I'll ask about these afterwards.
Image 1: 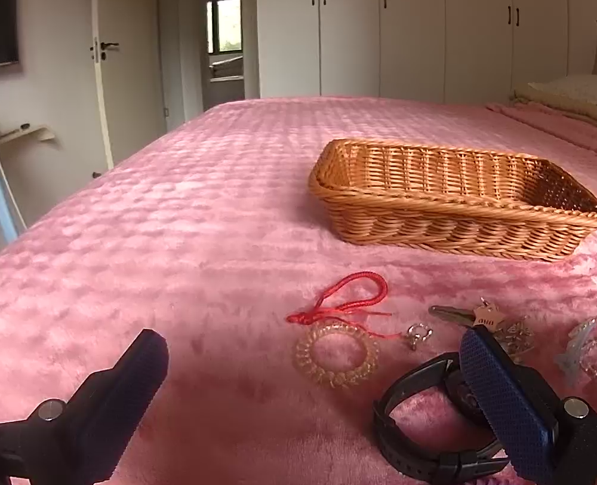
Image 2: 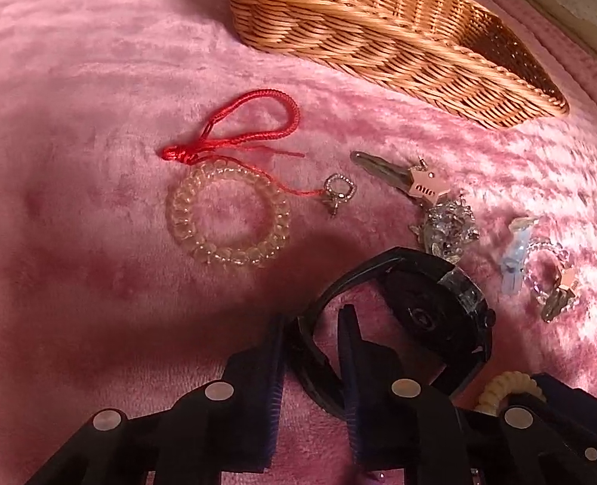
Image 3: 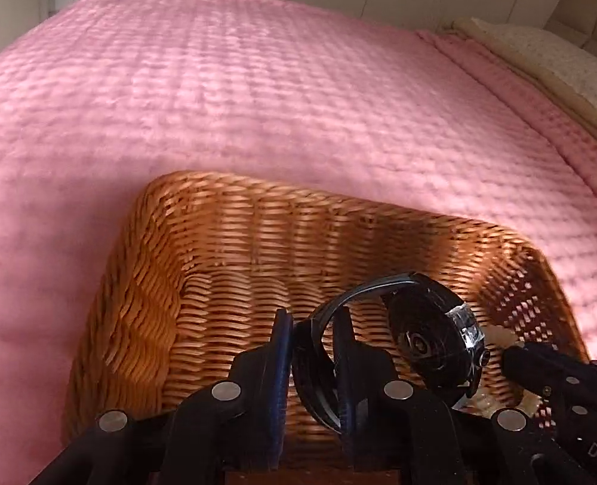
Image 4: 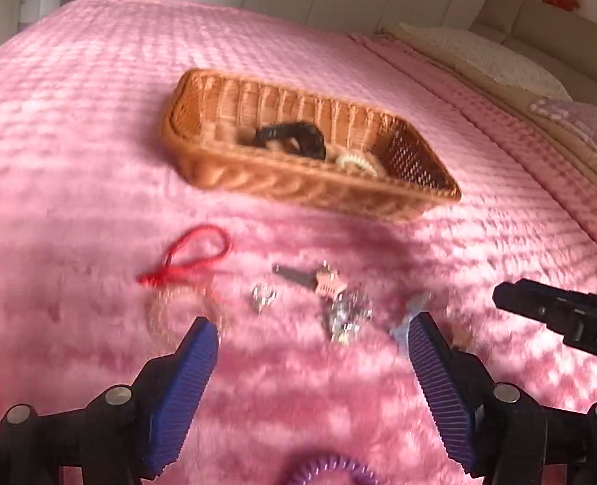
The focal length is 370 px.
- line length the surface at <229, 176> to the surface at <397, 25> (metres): 1.57
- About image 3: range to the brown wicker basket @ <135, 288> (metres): 0.16
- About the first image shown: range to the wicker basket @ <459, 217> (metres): 0.27
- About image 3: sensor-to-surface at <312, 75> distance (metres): 0.53
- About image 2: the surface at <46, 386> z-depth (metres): 0.09
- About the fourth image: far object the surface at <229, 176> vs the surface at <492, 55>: surface at <492, 55>
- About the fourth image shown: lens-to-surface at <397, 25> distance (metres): 1.44
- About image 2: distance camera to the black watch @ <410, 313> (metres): 0.13
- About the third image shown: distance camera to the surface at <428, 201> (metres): 0.36
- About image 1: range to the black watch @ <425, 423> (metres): 0.16
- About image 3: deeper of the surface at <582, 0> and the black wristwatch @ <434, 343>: surface at <582, 0>
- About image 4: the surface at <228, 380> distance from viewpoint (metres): 0.20
